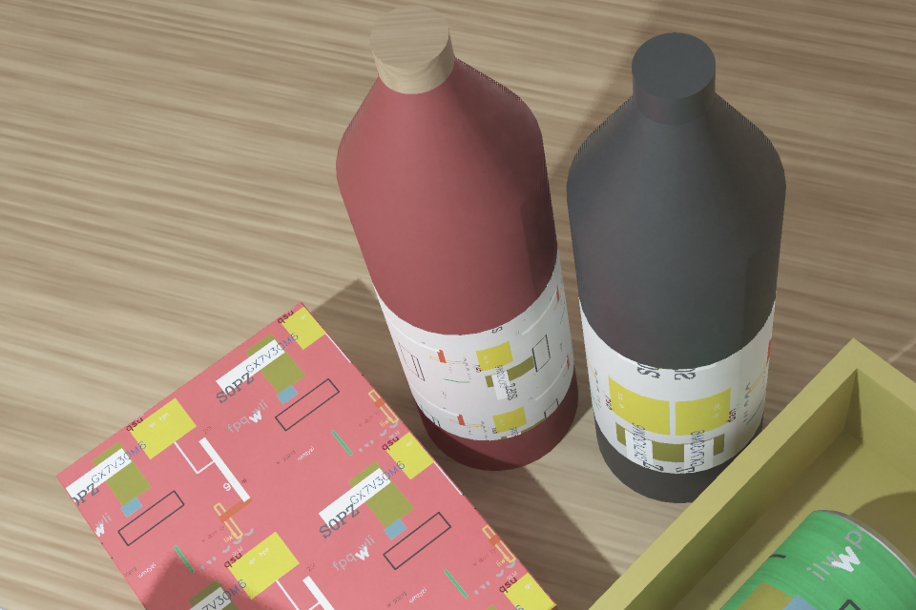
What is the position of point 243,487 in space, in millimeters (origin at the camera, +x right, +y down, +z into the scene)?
(-108, 92, 766)

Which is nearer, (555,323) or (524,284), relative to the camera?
(524,284)

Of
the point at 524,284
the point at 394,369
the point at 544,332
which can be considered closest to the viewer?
the point at 524,284

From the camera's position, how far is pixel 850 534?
69.7 centimetres

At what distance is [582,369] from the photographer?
2.758ft

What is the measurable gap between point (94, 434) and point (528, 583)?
0.925 ft

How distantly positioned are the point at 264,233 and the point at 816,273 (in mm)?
323

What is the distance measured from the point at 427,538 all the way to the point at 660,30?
38.0 cm

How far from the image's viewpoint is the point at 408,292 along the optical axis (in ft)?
2.161

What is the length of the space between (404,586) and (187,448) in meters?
0.139

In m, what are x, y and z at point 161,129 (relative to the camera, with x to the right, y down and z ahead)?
(-0.187, -0.111, 0.962)

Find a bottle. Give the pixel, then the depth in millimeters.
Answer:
(461,246), 619 millimeters

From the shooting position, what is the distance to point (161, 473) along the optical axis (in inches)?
30.57

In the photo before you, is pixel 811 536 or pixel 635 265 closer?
pixel 635 265

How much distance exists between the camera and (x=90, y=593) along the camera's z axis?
0.814 metres

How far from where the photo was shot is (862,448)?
2.603 feet

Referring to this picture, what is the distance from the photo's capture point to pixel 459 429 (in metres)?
0.777

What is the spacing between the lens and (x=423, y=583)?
729mm
